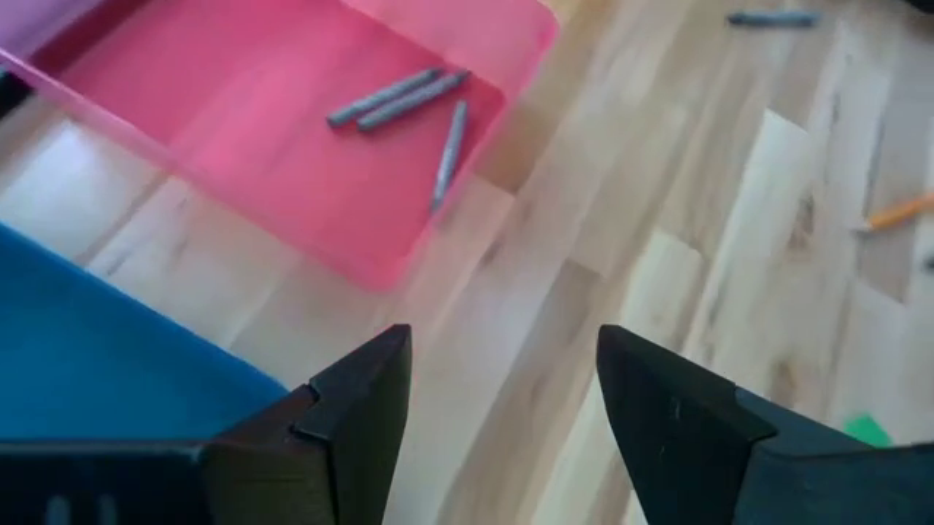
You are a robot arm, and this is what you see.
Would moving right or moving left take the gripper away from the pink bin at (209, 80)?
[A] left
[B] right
B
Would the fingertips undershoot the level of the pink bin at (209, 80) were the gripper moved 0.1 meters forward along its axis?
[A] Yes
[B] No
A
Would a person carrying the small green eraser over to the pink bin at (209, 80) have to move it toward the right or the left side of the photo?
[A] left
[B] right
A
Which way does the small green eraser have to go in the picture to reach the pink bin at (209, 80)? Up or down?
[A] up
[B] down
A
